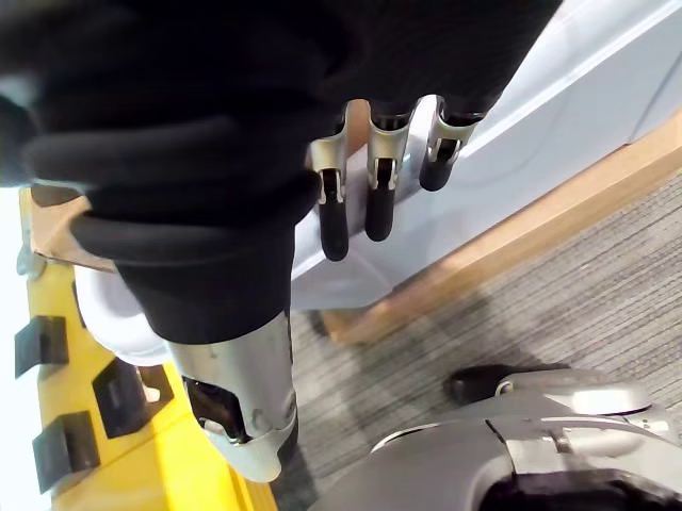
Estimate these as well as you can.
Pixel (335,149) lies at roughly 115 mm from the camera.
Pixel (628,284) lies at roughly 498 mm from the camera.
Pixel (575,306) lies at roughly 518 mm from the camera.
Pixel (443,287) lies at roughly 464 mm from the camera.
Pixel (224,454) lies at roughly 103 mm from the camera.
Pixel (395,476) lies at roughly 91 mm from the camera.
